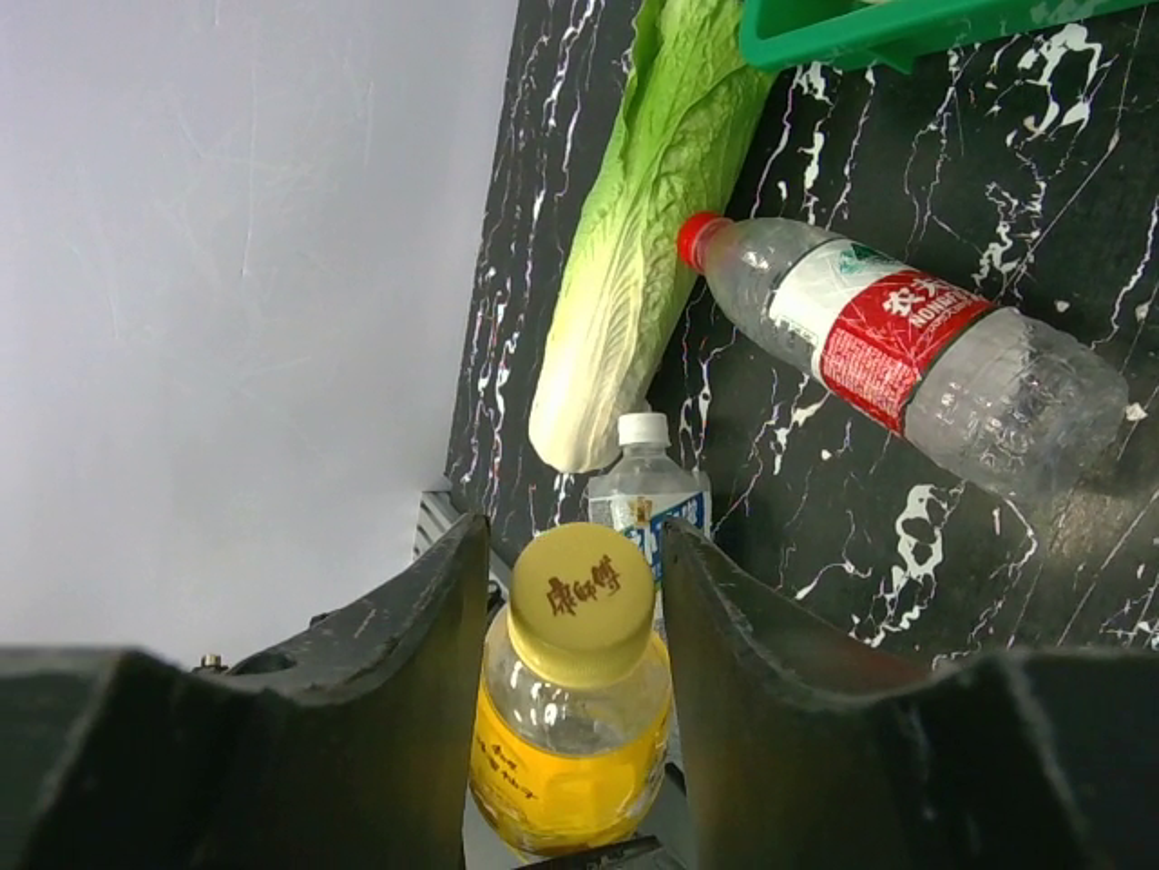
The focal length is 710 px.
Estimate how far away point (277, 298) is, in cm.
69.0
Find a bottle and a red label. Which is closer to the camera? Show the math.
Bottle: pixel (991, 390), depth ≈ 23.9 cm
Red label: pixel (895, 327), depth ≈ 26.6 cm
Depths: 23.9 < 26.6
Closer to the camera: bottle
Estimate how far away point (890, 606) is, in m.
0.334
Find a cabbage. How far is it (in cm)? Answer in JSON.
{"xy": [694, 100], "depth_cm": 36.3}
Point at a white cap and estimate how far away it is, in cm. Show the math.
Pixel: (638, 426)
Edges: (618, 430), (667, 430)
Size in pixels = 667 − 618 = 49 px
True size ≈ 2.9 cm
Depth = focal length × true size ÷ size in pixels = 710 × 2.9 ÷ 49 = 42.0 cm
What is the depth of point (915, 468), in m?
0.325
